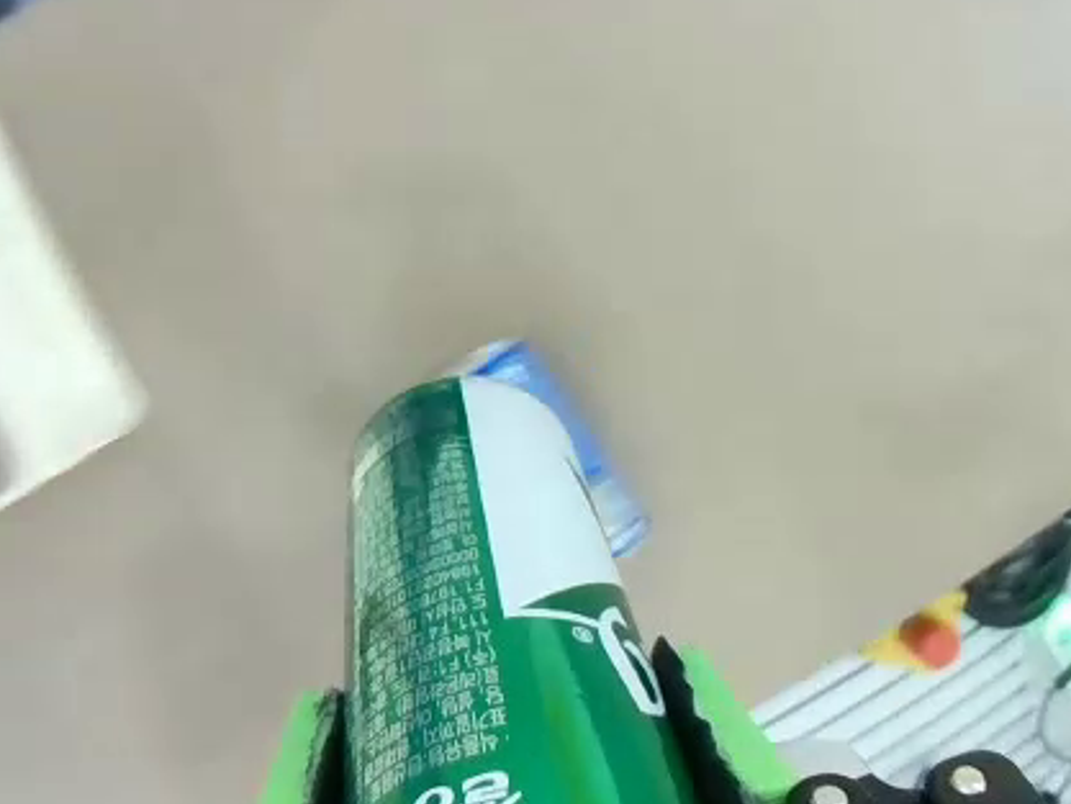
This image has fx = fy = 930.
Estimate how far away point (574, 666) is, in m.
0.12
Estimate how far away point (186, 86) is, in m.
0.49
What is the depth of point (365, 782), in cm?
11.7
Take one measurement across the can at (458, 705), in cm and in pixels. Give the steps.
Physical span ≈ 4.4 cm
Opposite edges: (348, 719), (657, 681)
Span in pixels = √((657 - 348)² + (719 - 681)²) = 311 px
